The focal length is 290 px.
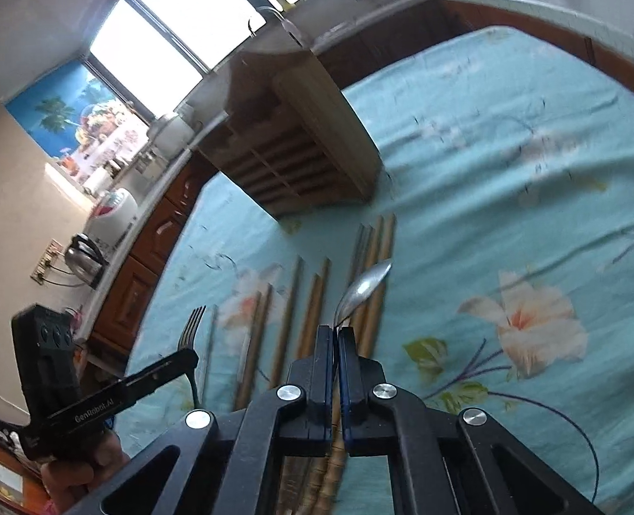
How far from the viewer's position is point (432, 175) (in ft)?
0.762

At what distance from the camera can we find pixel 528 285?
13.3cm

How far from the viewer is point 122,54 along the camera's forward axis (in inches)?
60.50

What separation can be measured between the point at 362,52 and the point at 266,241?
1069 millimetres

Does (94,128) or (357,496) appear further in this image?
(94,128)

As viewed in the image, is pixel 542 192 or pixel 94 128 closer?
pixel 542 192

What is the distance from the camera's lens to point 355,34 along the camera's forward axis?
0.920m

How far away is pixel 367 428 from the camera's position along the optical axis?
69 mm

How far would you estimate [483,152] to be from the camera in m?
0.206

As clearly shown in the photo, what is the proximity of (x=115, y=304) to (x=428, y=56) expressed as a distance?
123.2 centimetres

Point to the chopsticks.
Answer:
(372,303)

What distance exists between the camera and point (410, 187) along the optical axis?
0.241 meters

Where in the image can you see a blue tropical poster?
(72, 112)

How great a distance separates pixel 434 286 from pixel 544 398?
99 mm

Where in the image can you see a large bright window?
(181, 17)

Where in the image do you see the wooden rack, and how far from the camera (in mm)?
(305,155), 246 mm

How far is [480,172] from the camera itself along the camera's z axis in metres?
0.198

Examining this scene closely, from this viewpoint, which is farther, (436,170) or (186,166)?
(186,166)

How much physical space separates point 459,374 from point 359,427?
0.093 metres

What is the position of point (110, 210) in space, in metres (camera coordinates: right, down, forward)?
(-0.952, -0.214, 1.097)

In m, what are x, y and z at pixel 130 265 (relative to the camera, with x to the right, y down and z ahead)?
(-0.772, 0.030, 1.040)
